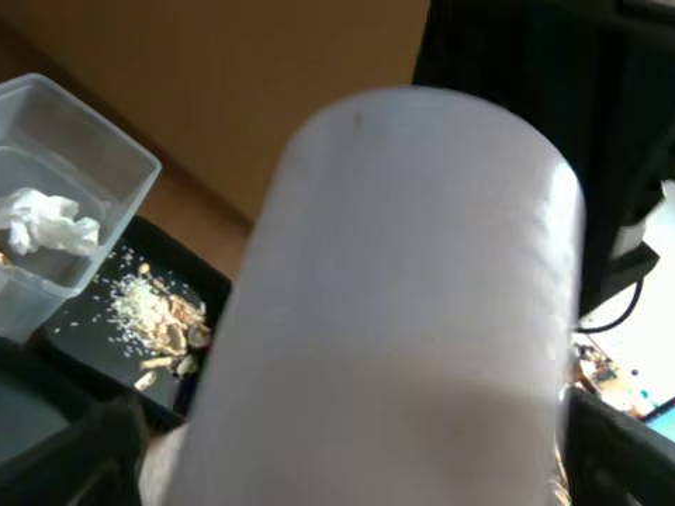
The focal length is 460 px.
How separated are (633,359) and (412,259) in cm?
338.0

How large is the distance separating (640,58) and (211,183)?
0.911 m

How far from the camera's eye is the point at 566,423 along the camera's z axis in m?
0.085

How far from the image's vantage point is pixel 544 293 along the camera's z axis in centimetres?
7.8

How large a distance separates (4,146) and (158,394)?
0.387 m

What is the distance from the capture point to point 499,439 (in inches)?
2.56

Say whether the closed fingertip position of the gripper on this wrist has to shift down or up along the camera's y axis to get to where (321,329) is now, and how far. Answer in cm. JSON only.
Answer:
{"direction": "up", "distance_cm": 2.2}

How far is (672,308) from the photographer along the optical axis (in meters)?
2.610

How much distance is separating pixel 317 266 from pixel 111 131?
2.152 feet

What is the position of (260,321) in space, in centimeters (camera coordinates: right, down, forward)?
(-1.2, 1.1, 7.4)

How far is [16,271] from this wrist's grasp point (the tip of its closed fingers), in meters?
0.391

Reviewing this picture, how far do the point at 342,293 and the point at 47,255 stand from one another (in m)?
0.577

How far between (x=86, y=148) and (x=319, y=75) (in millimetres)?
417

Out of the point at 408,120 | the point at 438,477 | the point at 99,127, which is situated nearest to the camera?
the point at 438,477

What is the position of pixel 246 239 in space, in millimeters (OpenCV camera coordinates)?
(-183, -27, 935)

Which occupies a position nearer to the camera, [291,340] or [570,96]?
[291,340]

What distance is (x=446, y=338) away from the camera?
6.7 cm

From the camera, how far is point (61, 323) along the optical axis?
0.499m

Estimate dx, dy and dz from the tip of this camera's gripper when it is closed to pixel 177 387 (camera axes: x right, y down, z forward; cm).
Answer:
(-19.5, 12.9, 46.2)

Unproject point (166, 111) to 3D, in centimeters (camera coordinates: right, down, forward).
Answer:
(-32.9, -27.3, 89.2)

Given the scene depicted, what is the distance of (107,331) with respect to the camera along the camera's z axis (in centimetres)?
53.6

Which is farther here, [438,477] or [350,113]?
[350,113]

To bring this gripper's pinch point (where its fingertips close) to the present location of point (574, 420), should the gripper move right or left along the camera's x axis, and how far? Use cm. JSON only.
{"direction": "right", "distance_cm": 4.3}

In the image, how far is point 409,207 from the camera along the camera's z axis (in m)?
0.078

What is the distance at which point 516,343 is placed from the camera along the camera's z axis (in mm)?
71

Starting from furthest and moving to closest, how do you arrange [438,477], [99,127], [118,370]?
[99,127]
[118,370]
[438,477]

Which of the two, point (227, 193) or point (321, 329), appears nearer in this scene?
point (321, 329)
